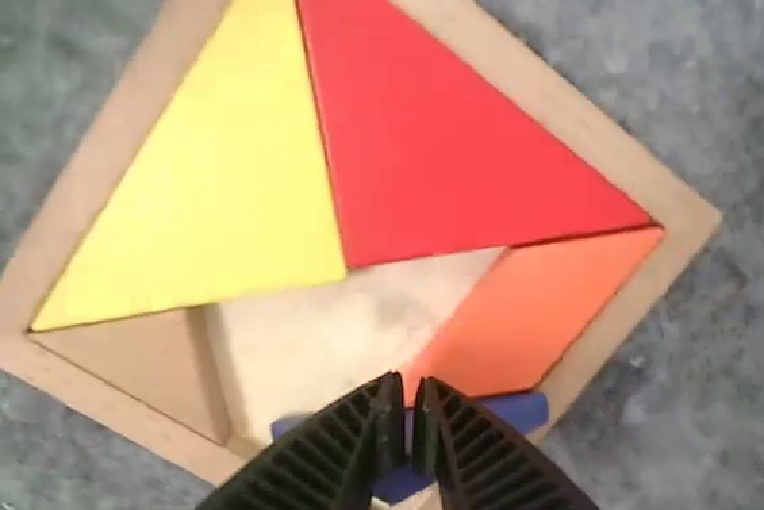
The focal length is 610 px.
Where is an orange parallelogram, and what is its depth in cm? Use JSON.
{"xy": [528, 311], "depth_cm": 14.2}
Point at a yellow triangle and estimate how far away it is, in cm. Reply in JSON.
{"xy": [218, 202], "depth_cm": 12.7}
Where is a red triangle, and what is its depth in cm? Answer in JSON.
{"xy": [446, 134], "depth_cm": 12.8}
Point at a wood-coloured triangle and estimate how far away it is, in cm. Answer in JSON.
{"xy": [142, 357], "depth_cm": 13.5}
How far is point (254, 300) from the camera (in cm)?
14.1
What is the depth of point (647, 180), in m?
0.135
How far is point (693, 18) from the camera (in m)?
0.136
